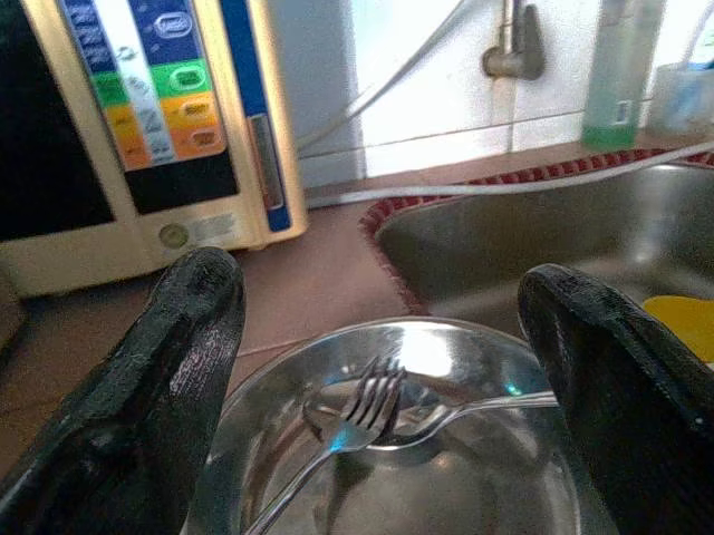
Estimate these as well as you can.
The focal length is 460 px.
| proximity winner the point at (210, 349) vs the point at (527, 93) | point at (210, 349) |
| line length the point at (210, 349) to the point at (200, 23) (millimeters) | 267 |
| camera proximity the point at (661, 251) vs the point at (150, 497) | point at (150, 497) |
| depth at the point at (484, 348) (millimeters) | 218 |
